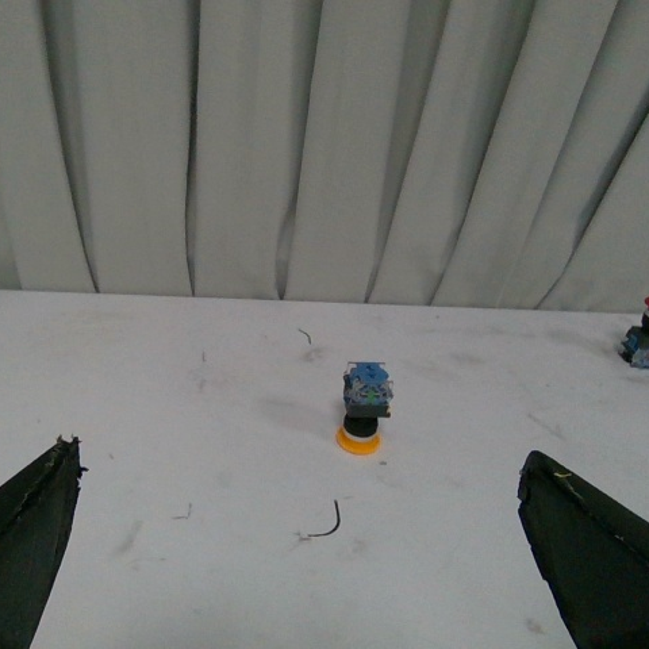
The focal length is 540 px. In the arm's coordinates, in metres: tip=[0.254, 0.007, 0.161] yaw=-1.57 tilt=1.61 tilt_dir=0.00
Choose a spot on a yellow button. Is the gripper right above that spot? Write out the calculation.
Yellow button: at (365, 407)
Where the gripper would land: below the picture
Gap right in the picture: about 0.098 m
Gap up in the picture: about 0.279 m
Picture right, in the arm's axes = (cos(yaw), sin(yaw)) = (cos(-1.57), sin(-1.57)) = (0.001, -1.000)
Picture up, in the arm's axes = (-sin(yaw), cos(yaw)) = (1.000, 0.001)
Move = gap right * picture right + gap up * picture up = 0.098 * (0.001, -1.000) + 0.279 * (1.000, 0.001) = (0.279, -0.098) m
New position = tip + move = (0.254, 0.007) + (0.279, -0.098) = (0.533, -0.091) m
Distance to move = sqrt(0.279^2 + (-0.098)^2) = 0.296 m
Lined up (within 0.02 m)? 0.296 >= 0.02, so no
